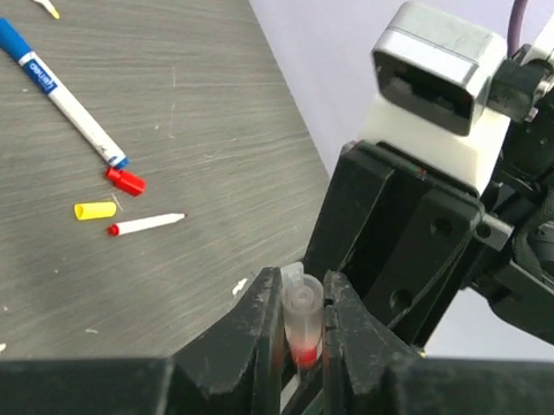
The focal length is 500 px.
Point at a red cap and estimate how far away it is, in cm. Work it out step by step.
Pixel: (123, 178)
Opposite edges: (106, 171), (144, 190)
Size in pixels = sqrt((144 - 106)**2 + (190 - 171)**2) = 42 px
Actual size ~ 3.5 cm
Depth = focal length * actual size / size in pixels = 500 * 3.5 / 42 = 41.7 cm
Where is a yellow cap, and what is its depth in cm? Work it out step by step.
Pixel: (90, 210)
Opposite edges: (75, 212), (116, 209)
Size in pixels = sqrt((116 - 75)**2 + (212 - 209)**2) = 41 px
Actual size ~ 3.1 cm
Depth = focal length * actual size / size in pixels = 500 * 3.1 / 41 = 37.8 cm
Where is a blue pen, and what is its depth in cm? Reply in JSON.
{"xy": [1, 31], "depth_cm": 37.7}
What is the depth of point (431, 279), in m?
0.192
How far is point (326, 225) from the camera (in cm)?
20.7
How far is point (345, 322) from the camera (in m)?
0.099
